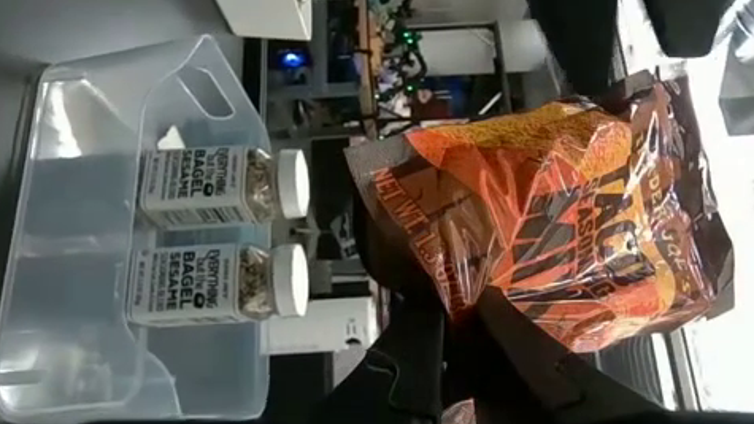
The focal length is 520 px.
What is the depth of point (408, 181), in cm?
10.7
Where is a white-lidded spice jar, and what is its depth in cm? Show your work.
Pixel: (203, 283)
Edges: (219, 245), (219, 323)
Span in pixels = 323 - 245 = 78 px
Real span ≈ 4.5 cm
Depth = focal length * real span / span in pixels = 520 * 4.5 / 78 = 30.0 cm
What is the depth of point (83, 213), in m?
0.28
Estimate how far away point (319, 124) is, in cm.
363.9
